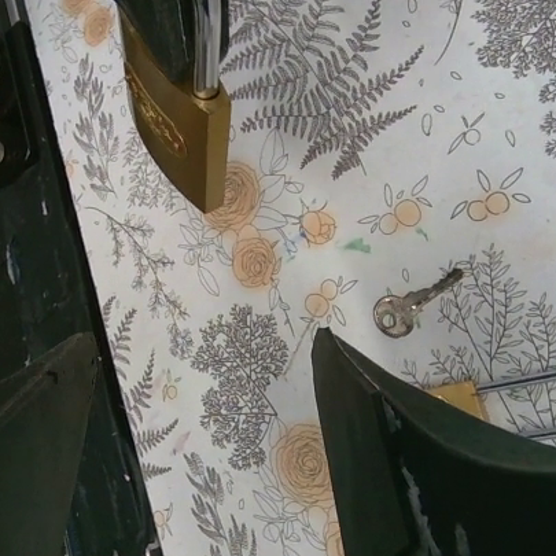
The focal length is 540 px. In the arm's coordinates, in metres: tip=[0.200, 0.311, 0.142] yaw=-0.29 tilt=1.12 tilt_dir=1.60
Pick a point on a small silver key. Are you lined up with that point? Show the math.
Small silver key: pixel (396, 313)
Where the gripper would land if it went straight down: (357, 349)
Error right in the image ≈ 0.019 m
Error up in the image ≈ 0.016 m
Image right, in the arm's axes = (cos(yaw), sin(yaw)) = (cos(-0.29), sin(-0.29)) = (0.958, -0.286)
Image up, in the arm's axes = (-sin(yaw), cos(yaw)) = (0.286, 0.958)
Move = error right × image right + error up × image up = 0.019 × (0.958, -0.286) + 0.016 × (0.286, 0.958) = (0.023, 0.010) m
New position = tip + move = (0.200, 0.311) + (0.023, 0.010) = (0.223, 0.321) m
Length of the move = √(0.023² + 0.010²) = 0.025 m
Lined up (within 0.02 m)? 0.025 ≥ 0.02, so no
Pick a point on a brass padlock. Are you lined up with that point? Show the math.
Brass padlock: pixel (183, 118)
Where the gripper would land if it went straight down: (357, 349)
Error right in the image ≈ -0.013 m
Error up in the image ≈ 0.071 m
Image right, in the arm's axes = (cos(yaw), sin(yaw)) = (cos(-0.29), sin(-0.29)) = (0.958, -0.286)
Image up, in the arm's axes = (-sin(yaw), cos(yaw)) = (0.286, 0.958)
Move = error right × image right + error up × image up = -0.013 × (0.958, -0.286) + 0.071 × (0.286, 0.958) = (0.008, 0.072) m
New position = tip + move = (0.200, 0.311) + (0.008, 0.072) = (0.208, 0.383) m
Length of the move = √(0.008² + 0.072²) = 0.072 m
Lined up (within 0.02 m)? 0.072 ≥ 0.02, so no
